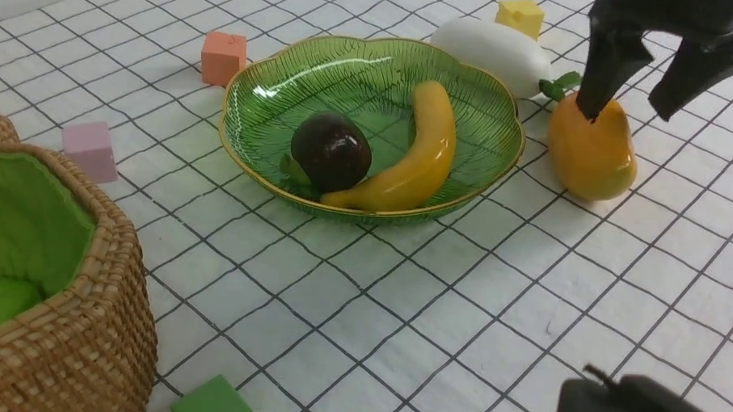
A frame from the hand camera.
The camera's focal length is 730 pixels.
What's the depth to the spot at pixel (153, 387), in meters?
0.444 m, roughly.
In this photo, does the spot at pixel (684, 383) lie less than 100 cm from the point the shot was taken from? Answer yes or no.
yes
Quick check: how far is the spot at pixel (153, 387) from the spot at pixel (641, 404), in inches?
Looks like 15.4 in.
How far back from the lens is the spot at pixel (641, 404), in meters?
Around 0.104 m.
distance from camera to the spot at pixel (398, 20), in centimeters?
Around 82.6 cm.
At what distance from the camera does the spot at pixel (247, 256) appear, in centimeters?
About 54.3 cm.
